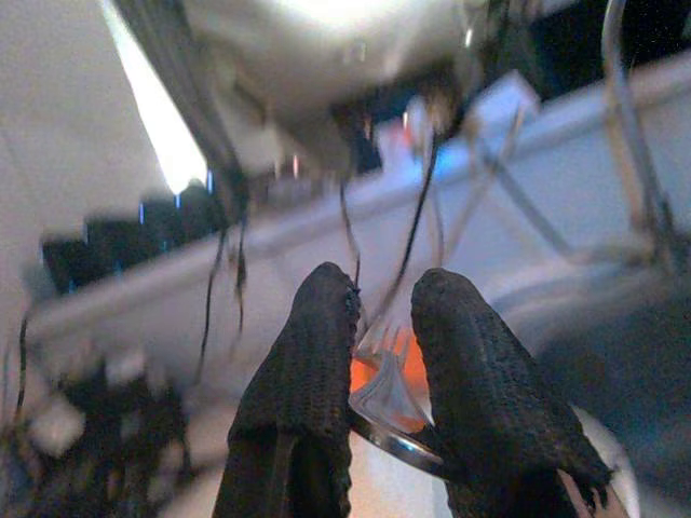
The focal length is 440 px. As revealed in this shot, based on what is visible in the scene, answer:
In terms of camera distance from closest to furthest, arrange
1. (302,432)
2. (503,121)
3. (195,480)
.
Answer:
(302,432) < (195,480) < (503,121)

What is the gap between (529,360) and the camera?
69 millimetres

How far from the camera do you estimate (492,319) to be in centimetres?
7.6

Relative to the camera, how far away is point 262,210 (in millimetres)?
578

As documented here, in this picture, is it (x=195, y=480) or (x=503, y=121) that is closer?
(x=195, y=480)

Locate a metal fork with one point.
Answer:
(391, 390)

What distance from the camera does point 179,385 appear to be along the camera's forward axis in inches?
24.38

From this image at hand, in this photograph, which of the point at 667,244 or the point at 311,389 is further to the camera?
the point at 667,244

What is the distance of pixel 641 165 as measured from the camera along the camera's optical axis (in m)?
0.51

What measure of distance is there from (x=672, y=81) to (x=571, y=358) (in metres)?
0.35

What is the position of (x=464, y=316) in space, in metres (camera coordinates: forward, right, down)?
(0.076, 0.020, 0.010)

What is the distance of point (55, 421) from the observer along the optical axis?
502 millimetres

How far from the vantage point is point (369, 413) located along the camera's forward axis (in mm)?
78

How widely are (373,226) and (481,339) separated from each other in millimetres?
507

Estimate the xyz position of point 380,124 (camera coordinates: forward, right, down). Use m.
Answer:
(0.638, 0.045, -0.198)

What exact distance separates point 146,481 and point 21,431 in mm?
215

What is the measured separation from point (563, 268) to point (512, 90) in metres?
0.23

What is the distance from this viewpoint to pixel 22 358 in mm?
602
